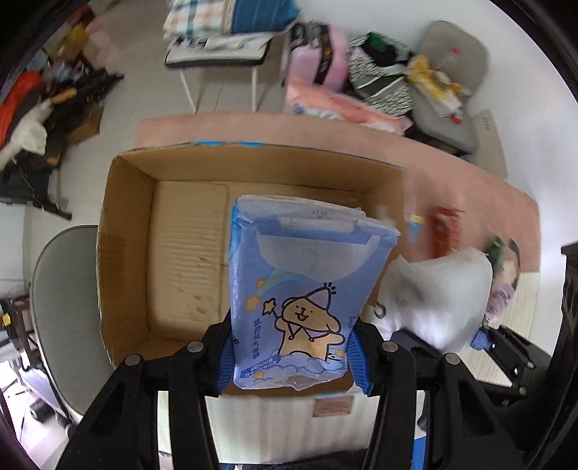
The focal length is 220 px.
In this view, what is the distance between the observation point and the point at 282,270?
0.08 metres

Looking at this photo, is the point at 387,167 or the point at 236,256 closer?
the point at 236,256

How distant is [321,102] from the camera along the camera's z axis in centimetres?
67.9

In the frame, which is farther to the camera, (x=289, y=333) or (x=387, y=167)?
(x=387, y=167)

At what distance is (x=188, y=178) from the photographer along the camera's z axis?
0.864 feet

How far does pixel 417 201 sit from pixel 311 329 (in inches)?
12.40

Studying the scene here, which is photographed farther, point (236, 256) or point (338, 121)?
point (338, 121)

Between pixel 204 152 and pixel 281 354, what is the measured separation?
0.19 m

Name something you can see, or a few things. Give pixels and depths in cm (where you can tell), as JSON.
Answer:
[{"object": "grey chair", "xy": [61, 307]}, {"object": "open cardboard box", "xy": [126, 253], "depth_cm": 20.7}, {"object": "blue tissue pack", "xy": [307, 289], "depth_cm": 8.5}]

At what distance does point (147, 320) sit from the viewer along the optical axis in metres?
0.24

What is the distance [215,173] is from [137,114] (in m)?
1.26

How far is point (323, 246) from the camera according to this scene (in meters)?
0.08

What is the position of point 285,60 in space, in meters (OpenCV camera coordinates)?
(-0.021, -0.925, 0.825)

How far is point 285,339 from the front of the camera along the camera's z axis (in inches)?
3.67

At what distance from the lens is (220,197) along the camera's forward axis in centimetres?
27.6

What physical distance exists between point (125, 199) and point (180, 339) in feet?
0.65

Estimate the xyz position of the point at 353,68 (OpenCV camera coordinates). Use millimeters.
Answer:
(229, -635, 584)

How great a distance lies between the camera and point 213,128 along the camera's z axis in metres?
0.28
